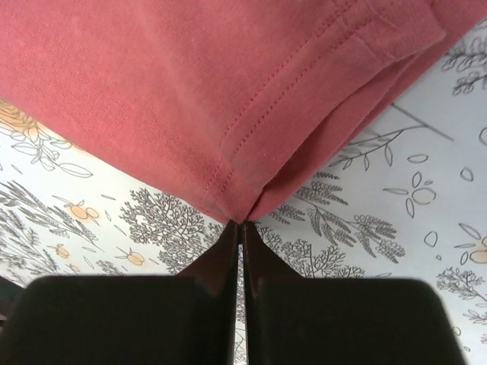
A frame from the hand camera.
The pink cloth @ <218, 100> sits 6.5 centimetres from the gripper's fingertips.
The lateral shift required before the jaws line up with the floral cloth @ <394, 207> is 6.3 centimetres to the right.
